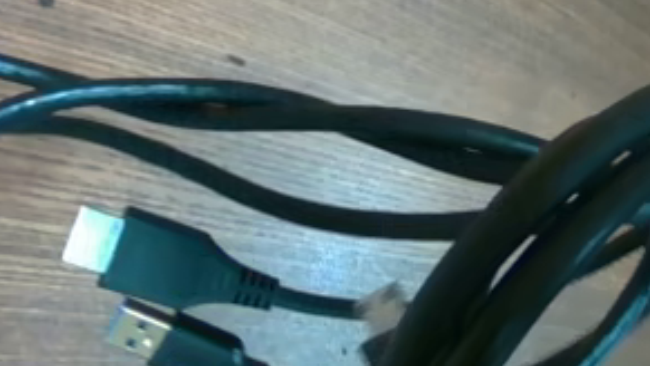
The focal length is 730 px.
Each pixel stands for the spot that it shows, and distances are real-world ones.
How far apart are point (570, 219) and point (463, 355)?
0.074 ft

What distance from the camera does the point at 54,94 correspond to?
0.22 metres

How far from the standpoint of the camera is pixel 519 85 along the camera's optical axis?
339mm

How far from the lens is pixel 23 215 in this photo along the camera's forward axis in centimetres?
22.7

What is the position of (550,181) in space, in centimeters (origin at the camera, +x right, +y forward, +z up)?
(2.9, 9.2, 0.0)

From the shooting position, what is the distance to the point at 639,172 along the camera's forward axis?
95 millimetres

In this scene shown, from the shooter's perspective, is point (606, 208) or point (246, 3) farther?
point (246, 3)

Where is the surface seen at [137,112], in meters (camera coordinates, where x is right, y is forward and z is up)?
(-0.058, 0.234, 0.022)

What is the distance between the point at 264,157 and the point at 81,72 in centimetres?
7.0

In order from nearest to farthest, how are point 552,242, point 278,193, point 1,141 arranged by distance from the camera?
1. point 552,242
2. point 1,141
3. point 278,193

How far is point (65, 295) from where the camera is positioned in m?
0.24

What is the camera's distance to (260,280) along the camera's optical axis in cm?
27.2

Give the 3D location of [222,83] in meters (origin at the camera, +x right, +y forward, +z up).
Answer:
(-0.033, 0.240, 0.032)

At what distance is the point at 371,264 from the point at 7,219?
0.14 m

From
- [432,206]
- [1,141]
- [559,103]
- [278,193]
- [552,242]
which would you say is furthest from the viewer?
[559,103]

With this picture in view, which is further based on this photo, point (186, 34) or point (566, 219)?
point (186, 34)

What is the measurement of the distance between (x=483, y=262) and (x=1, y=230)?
0.584 feet

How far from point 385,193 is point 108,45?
0.408ft

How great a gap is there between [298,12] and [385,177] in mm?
77

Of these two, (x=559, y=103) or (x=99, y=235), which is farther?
(x=559, y=103)

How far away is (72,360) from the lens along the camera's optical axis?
241 mm

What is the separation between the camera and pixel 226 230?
26.5 cm

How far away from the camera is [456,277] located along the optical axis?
0.291 feet
